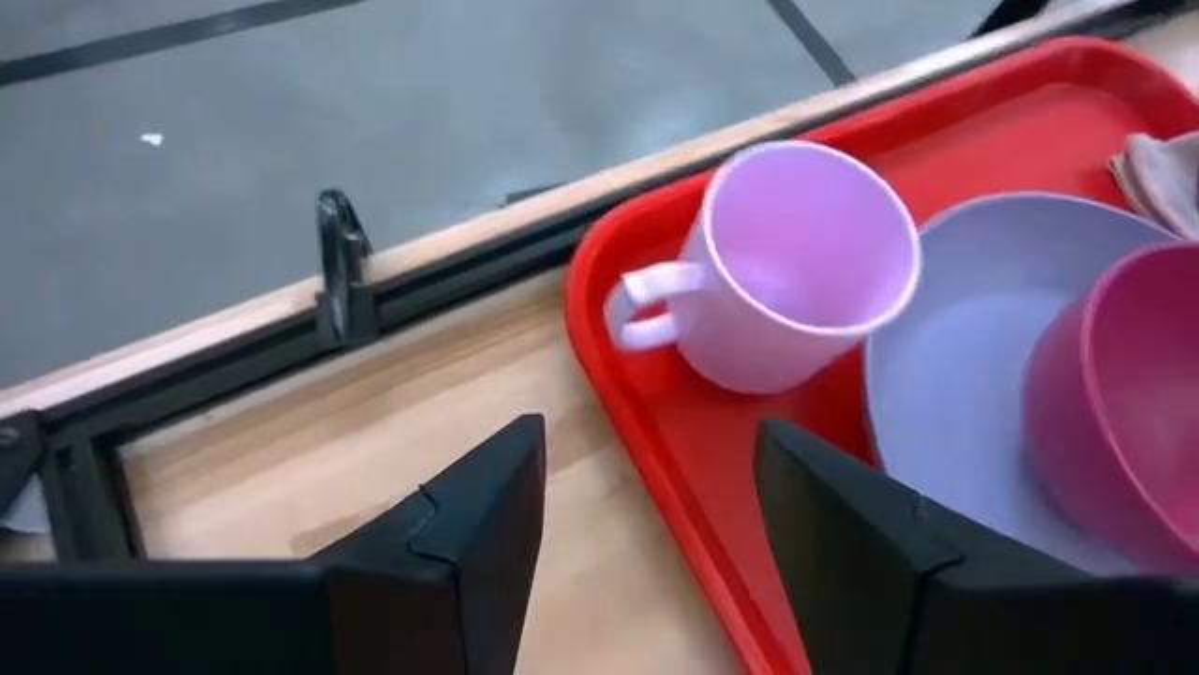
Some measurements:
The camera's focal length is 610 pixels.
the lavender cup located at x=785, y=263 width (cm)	7.6
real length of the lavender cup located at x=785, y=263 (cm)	11.4
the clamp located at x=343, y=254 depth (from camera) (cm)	27.2
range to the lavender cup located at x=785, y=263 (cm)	30.5
